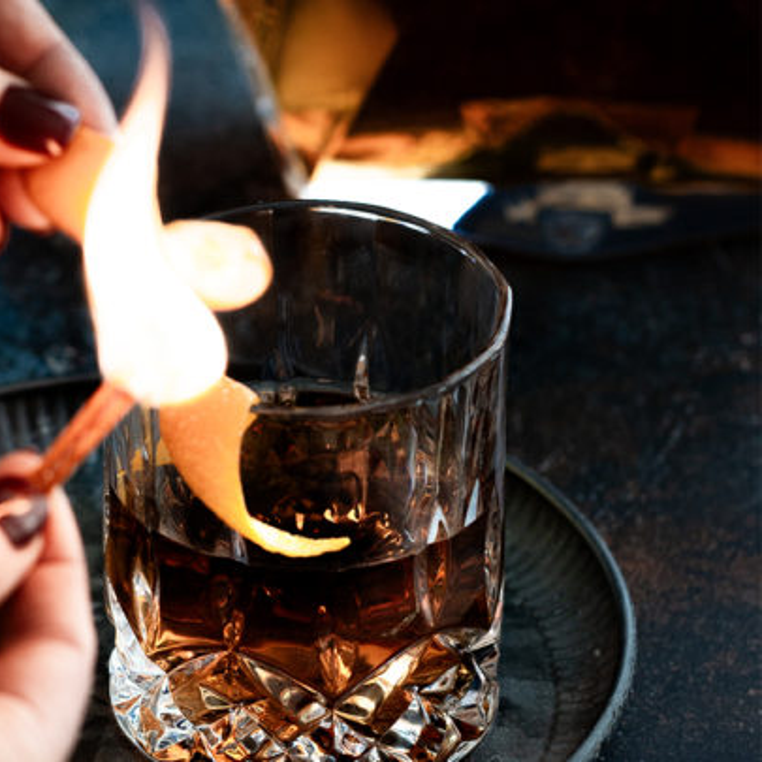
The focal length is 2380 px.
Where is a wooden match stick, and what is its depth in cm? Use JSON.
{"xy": [81, 435], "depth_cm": 45.1}
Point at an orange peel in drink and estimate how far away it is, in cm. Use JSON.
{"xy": [221, 461], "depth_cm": 48.5}
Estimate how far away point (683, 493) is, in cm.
60.7
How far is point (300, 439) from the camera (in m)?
0.469
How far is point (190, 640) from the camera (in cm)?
49.9
